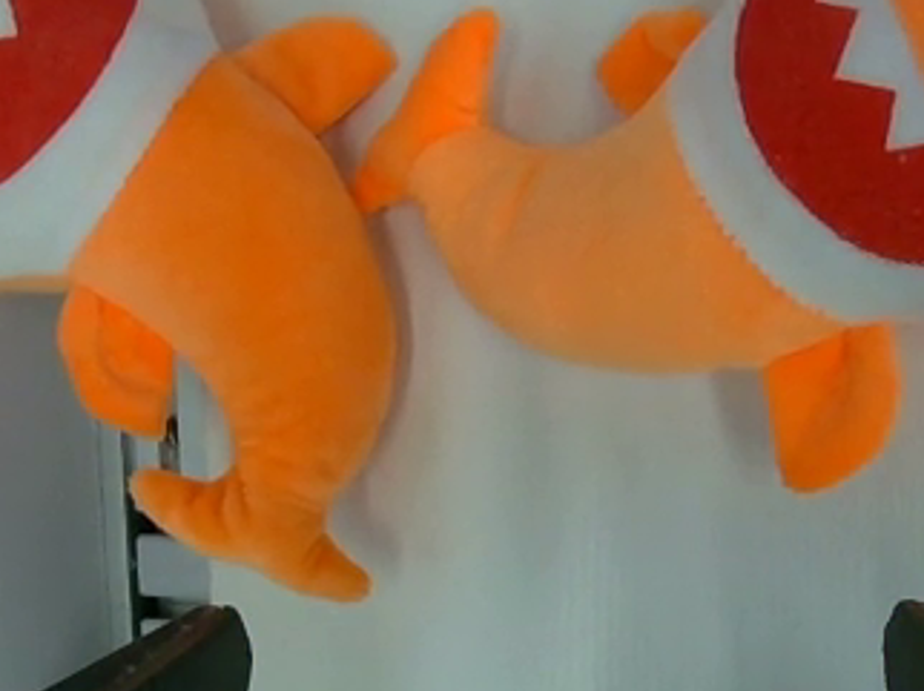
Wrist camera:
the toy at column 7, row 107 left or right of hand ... Left
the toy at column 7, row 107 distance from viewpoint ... 0.27 m
